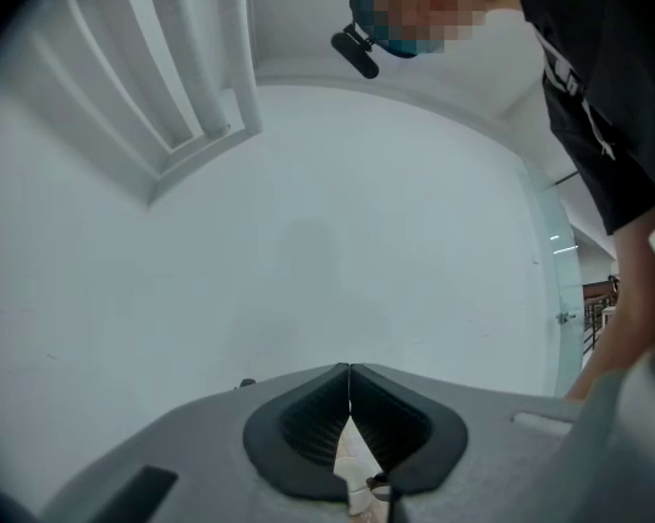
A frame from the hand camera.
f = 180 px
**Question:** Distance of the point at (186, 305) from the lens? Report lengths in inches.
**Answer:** approx. 24.6 in

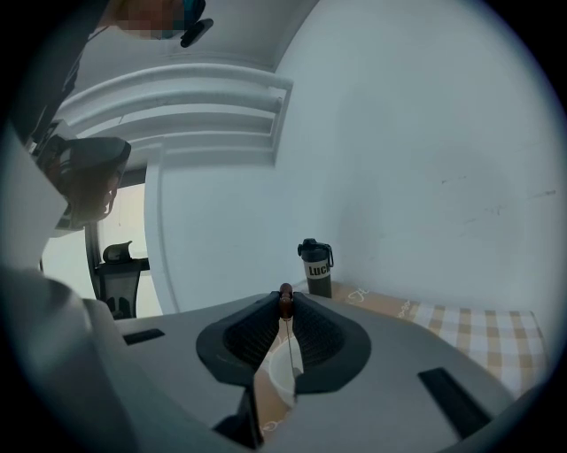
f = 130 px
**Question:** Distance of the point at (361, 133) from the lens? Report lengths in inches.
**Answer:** approx. 15.1 in

